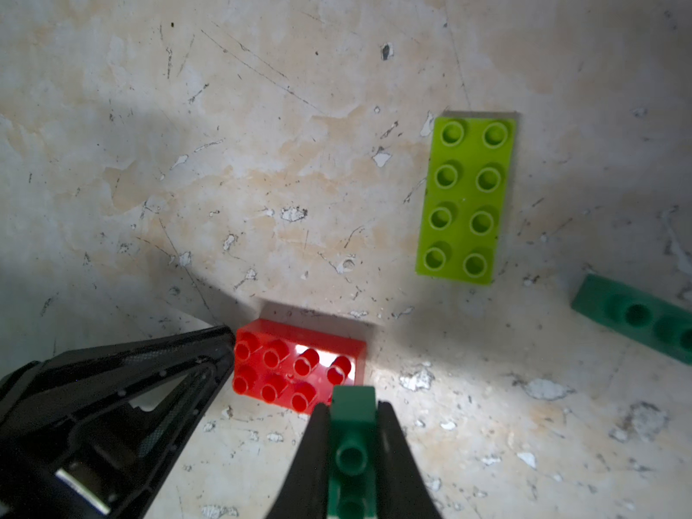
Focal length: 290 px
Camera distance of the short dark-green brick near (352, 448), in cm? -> It's roughly 8.3 cm from the lens.
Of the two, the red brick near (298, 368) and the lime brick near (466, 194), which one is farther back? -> Looks like the red brick.
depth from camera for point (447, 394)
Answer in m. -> 0.137 m, roughly.
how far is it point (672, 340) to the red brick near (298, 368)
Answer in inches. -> approx 5.4 in
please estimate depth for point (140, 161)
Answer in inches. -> About 7.1 in from the camera.
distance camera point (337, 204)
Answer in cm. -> 14.5 cm from the camera.
